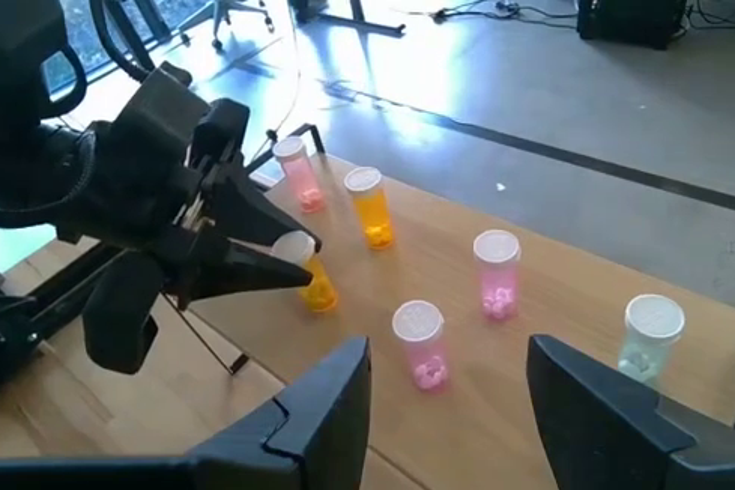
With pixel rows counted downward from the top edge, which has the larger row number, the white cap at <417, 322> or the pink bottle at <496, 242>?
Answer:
The white cap
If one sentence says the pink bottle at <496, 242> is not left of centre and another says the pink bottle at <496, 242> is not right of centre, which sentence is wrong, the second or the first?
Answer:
The second
